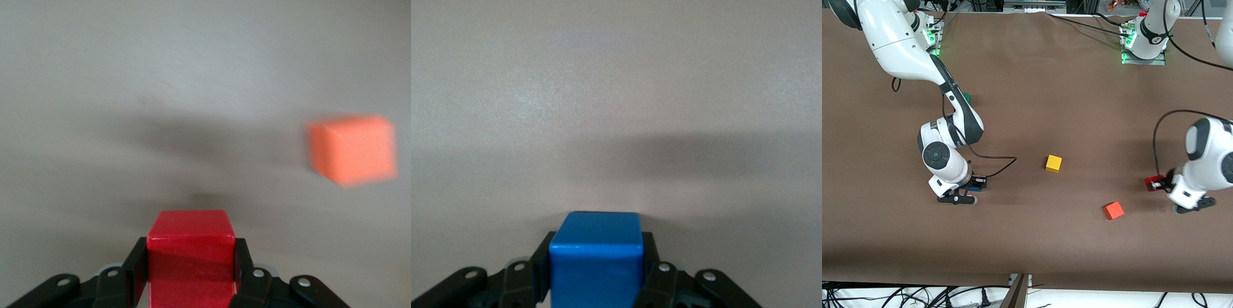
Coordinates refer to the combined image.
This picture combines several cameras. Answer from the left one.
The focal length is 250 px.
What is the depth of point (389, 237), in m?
0.28
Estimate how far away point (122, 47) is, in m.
0.23
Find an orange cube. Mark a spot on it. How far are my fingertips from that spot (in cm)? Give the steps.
Where the fingertips would meet: pixel (191, 250), depth ≈ 16.4 cm
Orange cube: pixel (352, 149), depth ≈ 21.2 cm
Ahead = object depth - fingertip depth = 21.2 - 16.4 = 4.8 cm
Right of the fingertips ≈ 13.4 cm
Down from the fingertips ≈ -6.9 cm
Distance = √(ahead² + right² + down²) = √(4.8² + 13.4² + (-6.9)²) = 15.8 cm
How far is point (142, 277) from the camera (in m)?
0.14
